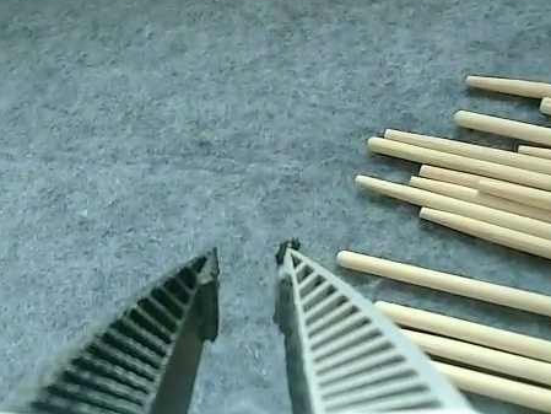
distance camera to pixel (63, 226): 237 millimetres
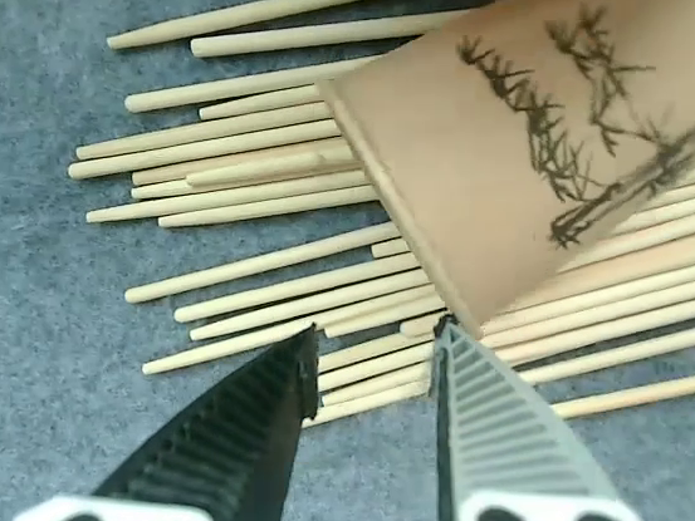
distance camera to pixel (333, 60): 178 millimetres
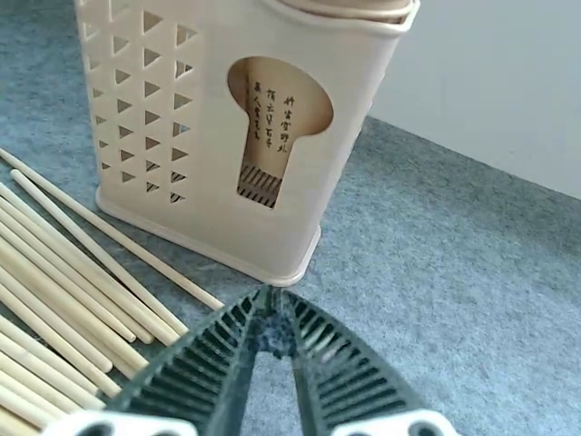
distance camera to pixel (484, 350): 257 millimetres
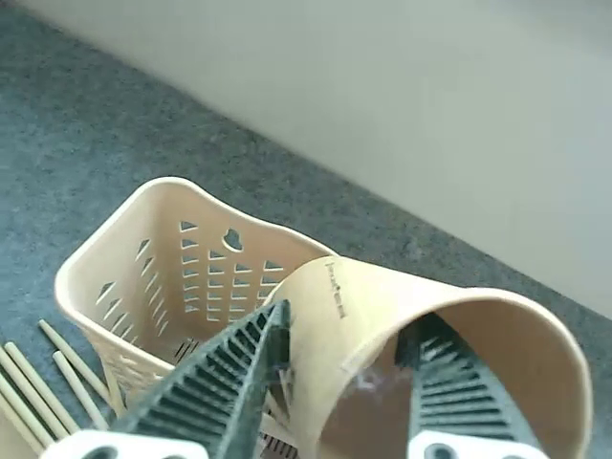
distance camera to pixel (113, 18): 445 millimetres
